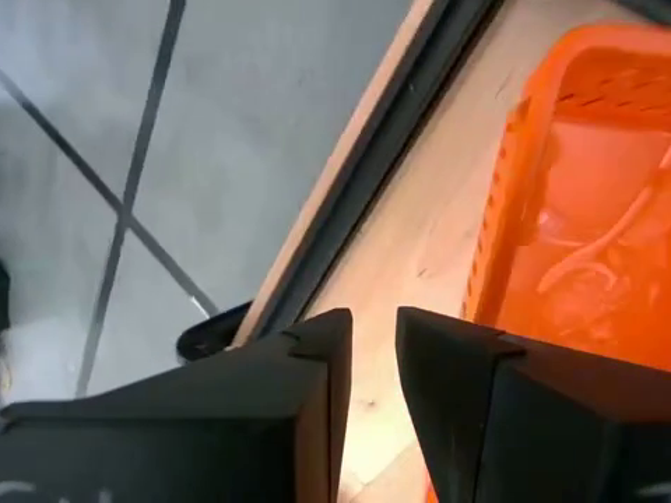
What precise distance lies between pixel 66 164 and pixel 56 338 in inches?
35.43

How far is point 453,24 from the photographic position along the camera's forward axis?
184 millimetres

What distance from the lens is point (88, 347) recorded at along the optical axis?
200.8 cm

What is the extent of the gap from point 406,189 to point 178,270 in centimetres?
142.7

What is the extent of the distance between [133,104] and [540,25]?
5.153 feet

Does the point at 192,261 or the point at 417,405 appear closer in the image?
the point at 417,405

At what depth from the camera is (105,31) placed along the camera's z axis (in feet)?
4.952

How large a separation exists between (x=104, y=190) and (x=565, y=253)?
1.816 metres

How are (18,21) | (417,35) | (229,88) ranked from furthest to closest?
1. (18,21)
2. (229,88)
3. (417,35)

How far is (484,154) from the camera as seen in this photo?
0.657ft

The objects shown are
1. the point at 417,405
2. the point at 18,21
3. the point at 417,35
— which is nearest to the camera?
the point at 417,405

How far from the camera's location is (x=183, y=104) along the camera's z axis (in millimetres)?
1345

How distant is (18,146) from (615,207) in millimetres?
2475

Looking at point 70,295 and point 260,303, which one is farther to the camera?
point 70,295

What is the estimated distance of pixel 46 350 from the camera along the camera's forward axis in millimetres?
2265

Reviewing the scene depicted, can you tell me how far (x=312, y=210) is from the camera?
9.60 inches

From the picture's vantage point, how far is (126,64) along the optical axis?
1.475 m

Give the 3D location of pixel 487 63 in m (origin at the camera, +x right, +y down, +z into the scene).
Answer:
(0.064, -0.079, 0.192)

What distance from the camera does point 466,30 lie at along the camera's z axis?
0.598 feet

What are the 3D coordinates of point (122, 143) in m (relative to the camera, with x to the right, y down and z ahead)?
(-0.749, -0.380, 1.579)

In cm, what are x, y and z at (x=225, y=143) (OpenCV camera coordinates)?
(-30.9, -30.4, 127.2)

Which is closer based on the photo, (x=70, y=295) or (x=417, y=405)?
(x=417, y=405)

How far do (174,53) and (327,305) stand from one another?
4.317 feet
